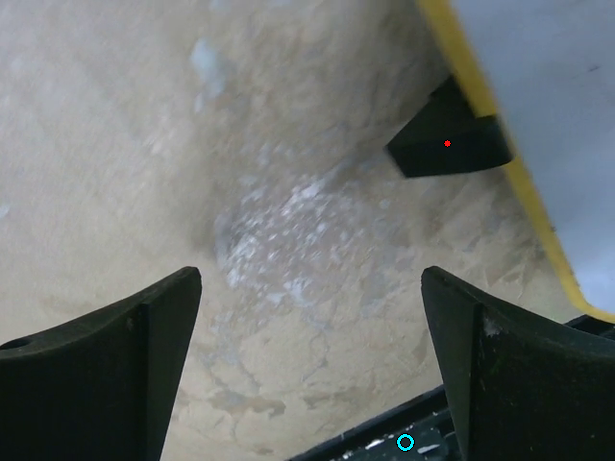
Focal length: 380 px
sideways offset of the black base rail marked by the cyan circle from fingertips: 2.6 in right
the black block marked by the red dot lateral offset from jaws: 1.4 in right
